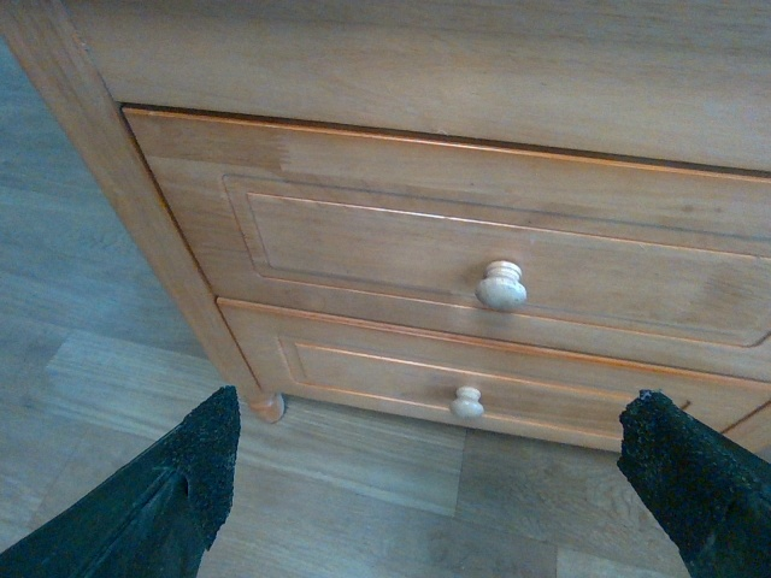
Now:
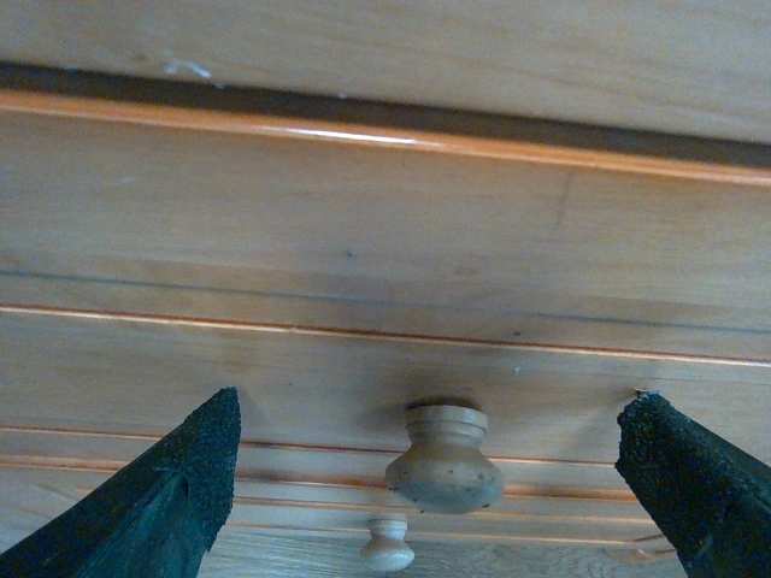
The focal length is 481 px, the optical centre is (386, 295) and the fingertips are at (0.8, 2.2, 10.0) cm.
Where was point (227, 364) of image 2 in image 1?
[413, 234]
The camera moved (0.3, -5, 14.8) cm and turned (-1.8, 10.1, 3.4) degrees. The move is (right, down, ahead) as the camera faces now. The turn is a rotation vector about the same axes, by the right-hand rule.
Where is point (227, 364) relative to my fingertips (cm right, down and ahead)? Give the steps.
Same point in image 1: (413, 234)
Lens distortion: small
Corrected for the turn = (413, 234) rotated by (1.8, -10.1, -3.4) degrees = (324, 219)
Parallax in y = 219 - 364 = -145 px
Pixels from centre = 219 - 295 = -76 px
Depth = (focal length * move down - pixels from centre * move ahead) / parallax = (481 * (-5) - (-76) * 14.8) / (-145) = (-2405 - (-1124.8)) / (-145) = -1280.2 / (-145) = 8.8 cm
Right of the camera = (x - centre x) * depth / focal length = (227 - 386) * 8.8 / 481 = -2.9 cm
Down from the camera = (y - centre y) * depth / focal length = (364 - 295) * 8.8 / 481 = 1.3 cm
From the fingertips = (right, down, depth) - fingertips = (-2.9, 1.3, 8.8) - (0.8, 2.2, 10.0) = (-3.7, -0.9, -1.2) cm
Between the fingers? maybe
